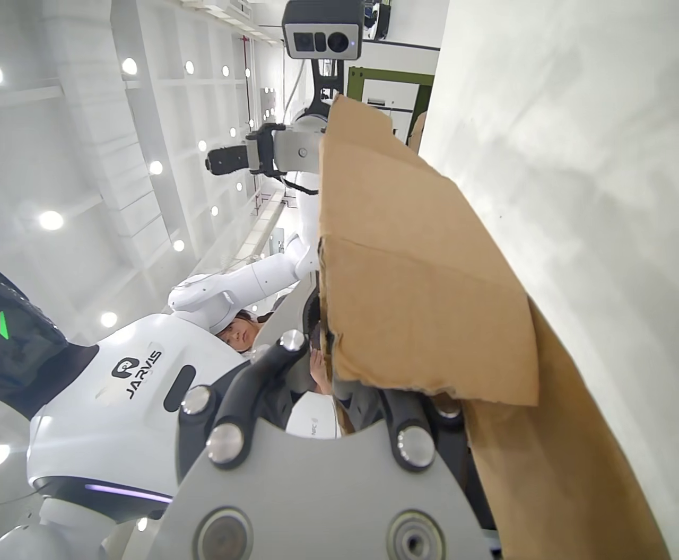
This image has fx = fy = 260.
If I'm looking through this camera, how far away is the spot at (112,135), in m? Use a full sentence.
The camera is separated from the spot at (112,135) by 3.8 m.
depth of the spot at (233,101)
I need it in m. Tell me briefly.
The scene depth at the spot at (233,101) is 6.4 m.
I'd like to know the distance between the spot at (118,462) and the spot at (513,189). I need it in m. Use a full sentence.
The segment joining the spot at (118,462) and the spot at (513,189) has a length of 0.6 m.
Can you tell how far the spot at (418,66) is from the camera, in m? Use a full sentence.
From the viewpoint of this photo, the spot at (418,66) is 1.3 m away.
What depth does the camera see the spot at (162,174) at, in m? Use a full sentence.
The spot at (162,174) appears at a camera distance of 4.8 m.
